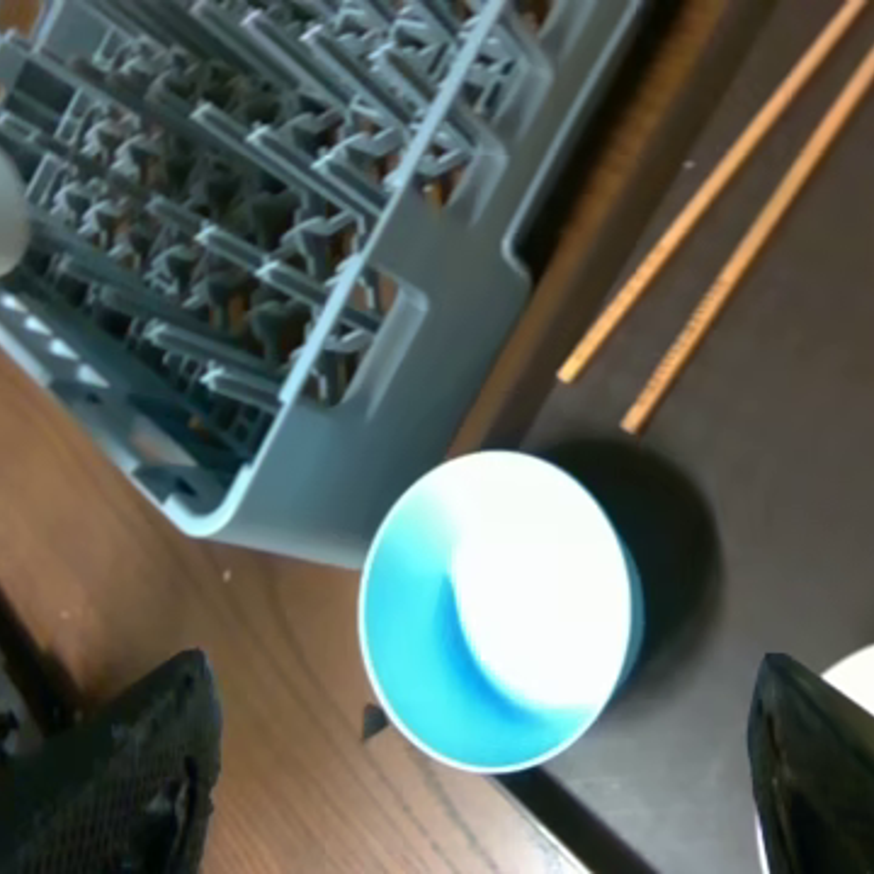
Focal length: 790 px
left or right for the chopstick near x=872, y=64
right
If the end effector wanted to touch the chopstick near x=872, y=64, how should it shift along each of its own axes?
0.157 m right / 0.076 m up / 0.274 m forward
